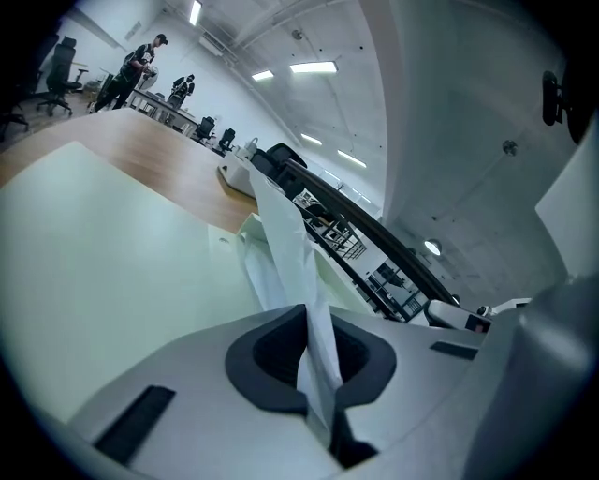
> Is the surface at (244,275) less than 300 millimeters away from where the picture was taken? (yes/no)
Yes
> Is the surface at (324,217) less than 1300 millimeters away from where the picture was taken? (yes/no)
No
> Is the surface at (207,260) less than 80 millimeters away from where the picture was taken? (yes/no)
No
> Is the surface at (191,187) less than 400 millimeters away from where the picture was taken? (yes/no)
Yes
